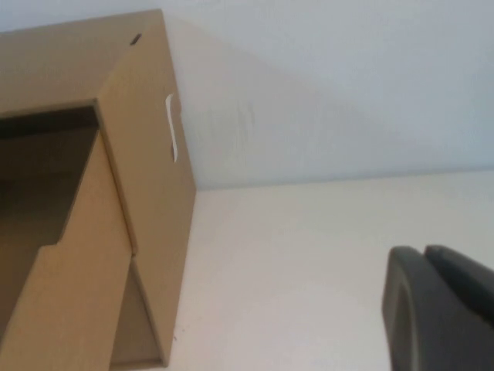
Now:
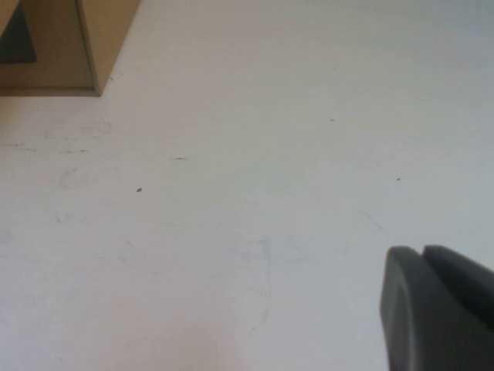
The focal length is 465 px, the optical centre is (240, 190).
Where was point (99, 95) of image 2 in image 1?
[166, 366]
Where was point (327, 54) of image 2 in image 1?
[372, 277]
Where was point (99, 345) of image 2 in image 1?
out of view
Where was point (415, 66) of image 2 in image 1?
hidden
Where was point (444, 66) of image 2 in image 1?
hidden
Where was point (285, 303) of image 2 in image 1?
out of view
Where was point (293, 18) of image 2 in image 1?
[332, 228]
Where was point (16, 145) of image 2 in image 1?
out of view
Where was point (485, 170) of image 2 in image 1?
out of view
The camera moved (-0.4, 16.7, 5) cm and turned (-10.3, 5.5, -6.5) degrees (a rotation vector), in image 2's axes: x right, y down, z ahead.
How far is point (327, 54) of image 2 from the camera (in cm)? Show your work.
Match in image 1: (372, 277)
Lens distortion: small
Without the rotation = (372, 277) rotated by (10.3, -5.5, 6.5) degrees = (317, 203)
Parallax in y = 203 − 54 = 149 px
Pixels from centre = 203 − 190 = 13 px
Depth = (focal length × move down − pixels from centre × move ahead) ÷ parallax = (465 × 16.7 − 13 × 5) ÷ 149 = (7765.5 − 65) ÷ 149 = 7700.5 ÷ 149 = 51.7 cm
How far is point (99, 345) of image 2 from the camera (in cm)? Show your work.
Match in image 1: out of view, so can't triangulate
Depth by eye ≈ 24.7 cm
